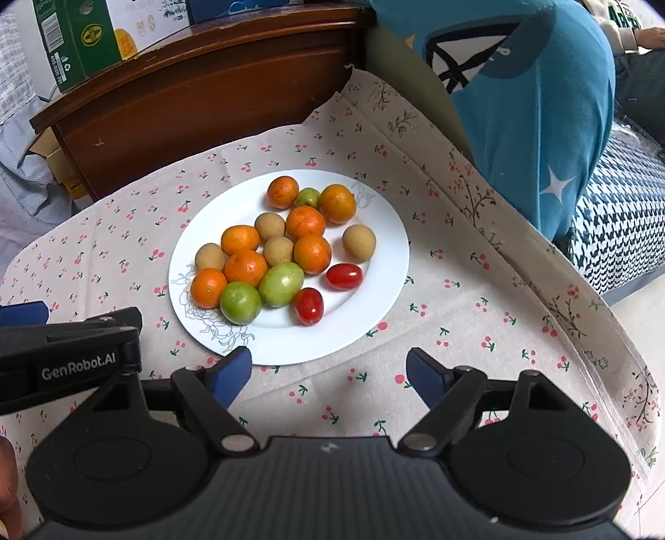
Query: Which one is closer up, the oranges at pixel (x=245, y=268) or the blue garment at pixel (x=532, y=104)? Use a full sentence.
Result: Of the oranges at pixel (x=245, y=268) and the blue garment at pixel (x=532, y=104), nearest the camera position is the blue garment.
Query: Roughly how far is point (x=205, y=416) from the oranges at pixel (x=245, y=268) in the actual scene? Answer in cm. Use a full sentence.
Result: Taking depth into account, point (x=205, y=416) and the oranges at pixel (x=245, y=268) are 16.6 centimeters apart.
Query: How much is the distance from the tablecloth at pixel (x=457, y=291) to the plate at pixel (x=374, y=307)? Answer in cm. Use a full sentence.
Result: The Euclidean distance from the tablecloth at pixel (x=457, y=291) to the plate at pixel (x=374, y=307) measures 7.1 centimeters.
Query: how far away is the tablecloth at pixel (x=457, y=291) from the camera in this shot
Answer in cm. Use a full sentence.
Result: From the viewpoint of this photo, the tablecloth at pixel (x=457, y=291) is 22.9 centimeters away.
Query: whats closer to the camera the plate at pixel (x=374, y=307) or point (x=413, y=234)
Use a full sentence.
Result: The plate at pixel (x=374, y=307) and point (x=413, y=234) differ in depth, and the closer of them is the plate at pixel (x=374, y=307).
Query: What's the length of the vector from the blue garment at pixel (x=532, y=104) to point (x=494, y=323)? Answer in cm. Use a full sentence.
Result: Measured point to point, the blue garment at pixel (x=532, y=104) and point (x=494, y=323) are 15.8 centimeters apart.
